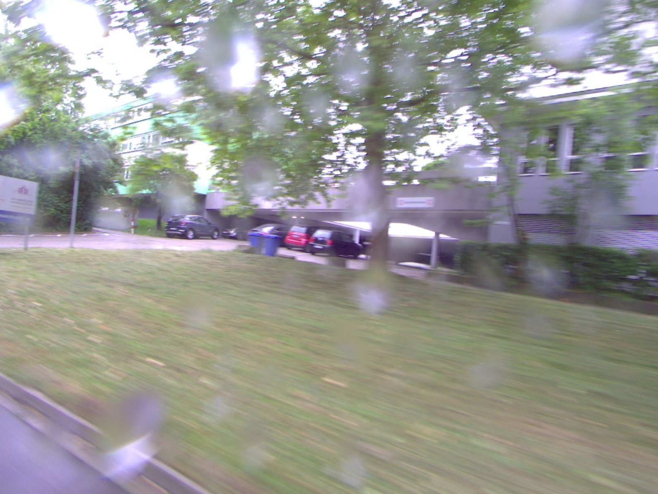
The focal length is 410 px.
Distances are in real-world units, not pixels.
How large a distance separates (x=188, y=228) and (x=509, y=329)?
23.4 m

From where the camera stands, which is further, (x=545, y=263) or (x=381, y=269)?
(x=545, y=263)

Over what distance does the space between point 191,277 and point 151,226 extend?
2354 centimetres

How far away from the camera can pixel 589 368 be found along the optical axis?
17.1 feet

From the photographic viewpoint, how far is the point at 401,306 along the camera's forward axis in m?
8.20

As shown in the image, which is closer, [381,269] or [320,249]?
[381,269]

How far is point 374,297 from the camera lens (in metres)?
8.93

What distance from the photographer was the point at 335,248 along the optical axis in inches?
881

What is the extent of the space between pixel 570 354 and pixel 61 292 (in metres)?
8.25

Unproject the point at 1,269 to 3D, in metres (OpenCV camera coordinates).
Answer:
(-7.08, 0.47, 8.82)

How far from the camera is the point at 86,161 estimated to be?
19.6 meters

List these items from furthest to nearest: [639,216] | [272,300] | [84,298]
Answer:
[639,216], [272,300], [84,298]

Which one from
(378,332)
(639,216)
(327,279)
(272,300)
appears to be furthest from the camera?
(639,216)

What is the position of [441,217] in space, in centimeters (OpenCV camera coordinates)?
(601, -153, 2160)

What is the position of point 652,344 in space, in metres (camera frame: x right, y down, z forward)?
(5.40, 1.57, 6.68)

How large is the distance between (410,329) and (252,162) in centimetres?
753

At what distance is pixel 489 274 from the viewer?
1552 centimetres

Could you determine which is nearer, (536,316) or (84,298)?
(84,298)

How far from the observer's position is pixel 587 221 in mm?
13821

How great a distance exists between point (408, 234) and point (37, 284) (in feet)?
109

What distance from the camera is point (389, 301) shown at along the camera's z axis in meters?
8.51

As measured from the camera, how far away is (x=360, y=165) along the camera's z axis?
7.88 metres

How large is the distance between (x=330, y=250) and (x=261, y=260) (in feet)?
27.2
